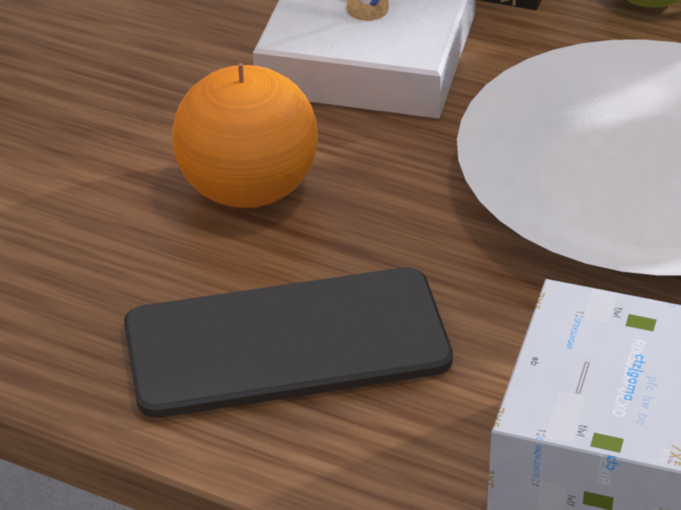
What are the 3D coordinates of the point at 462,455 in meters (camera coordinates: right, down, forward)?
(0.053, 0.088, 0.774)

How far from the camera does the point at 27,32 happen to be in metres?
1.033

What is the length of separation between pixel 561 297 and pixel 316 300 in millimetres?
137

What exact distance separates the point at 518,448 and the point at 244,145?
0.787ft

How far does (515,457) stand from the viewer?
69.9 cm

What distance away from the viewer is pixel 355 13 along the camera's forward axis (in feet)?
3.211

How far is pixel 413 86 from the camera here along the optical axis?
0.950m

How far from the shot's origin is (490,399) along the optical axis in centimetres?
80.0

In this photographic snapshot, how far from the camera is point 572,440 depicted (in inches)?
27.14

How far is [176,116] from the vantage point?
0.887m

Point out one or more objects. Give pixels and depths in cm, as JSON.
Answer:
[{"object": "phone", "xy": [284, 341], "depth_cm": 81.9}]

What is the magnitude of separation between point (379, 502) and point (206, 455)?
0.081 m

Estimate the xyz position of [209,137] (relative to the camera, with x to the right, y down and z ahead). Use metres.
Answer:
(-0.064, -0.057, 0.864)

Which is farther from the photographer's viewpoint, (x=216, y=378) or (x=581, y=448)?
(x=216, y=378)

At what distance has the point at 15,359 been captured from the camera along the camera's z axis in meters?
0.825

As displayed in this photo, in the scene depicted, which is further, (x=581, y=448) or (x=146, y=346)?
(x=146, y=346)

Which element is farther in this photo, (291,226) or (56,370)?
(291,226)

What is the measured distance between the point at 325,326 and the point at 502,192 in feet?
0.411
